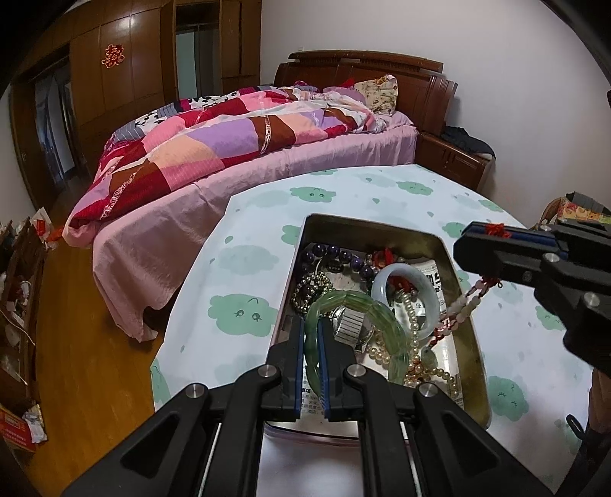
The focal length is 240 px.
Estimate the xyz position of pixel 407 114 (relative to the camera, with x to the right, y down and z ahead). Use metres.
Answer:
(0.734, -1.098, 1.370)

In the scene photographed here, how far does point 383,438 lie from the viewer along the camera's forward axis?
4.7 centimetres

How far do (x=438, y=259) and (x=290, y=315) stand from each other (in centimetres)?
16.1

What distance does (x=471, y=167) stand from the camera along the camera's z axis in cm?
113.1

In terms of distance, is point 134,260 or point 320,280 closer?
point 320,280

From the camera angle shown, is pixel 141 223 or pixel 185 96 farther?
pixel 185 96

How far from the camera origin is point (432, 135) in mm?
1302

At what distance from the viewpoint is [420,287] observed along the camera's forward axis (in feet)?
0.673

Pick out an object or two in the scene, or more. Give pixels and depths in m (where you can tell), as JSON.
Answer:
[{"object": "wooden nightstand", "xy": [451, 157], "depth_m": 1.216}, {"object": "ribbed green bangle", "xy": [367, 306]}, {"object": "white jade bangle", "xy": [422, 275]}, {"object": "pale bead necklace", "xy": [462, 306]}, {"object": "patchwork quilt", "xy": [229, 142], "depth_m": 0.709}, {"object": "green pendant", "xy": [428, 354], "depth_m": 0.159}]

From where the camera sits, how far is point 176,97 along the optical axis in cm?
186.7

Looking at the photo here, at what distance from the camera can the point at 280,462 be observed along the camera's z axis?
0.109 metres

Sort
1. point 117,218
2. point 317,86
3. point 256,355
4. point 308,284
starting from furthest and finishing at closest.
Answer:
point 317,86 > point 117,218 > point 308,284 > point 256,355

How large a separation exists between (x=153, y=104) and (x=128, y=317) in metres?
2.735

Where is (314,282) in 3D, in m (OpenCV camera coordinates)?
(0.006, 0.016, 0.202)

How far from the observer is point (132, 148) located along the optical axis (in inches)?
30.35

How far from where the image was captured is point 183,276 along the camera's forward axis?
2.409 ft

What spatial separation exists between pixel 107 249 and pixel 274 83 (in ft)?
8.691

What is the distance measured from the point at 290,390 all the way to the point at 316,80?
249.1cm
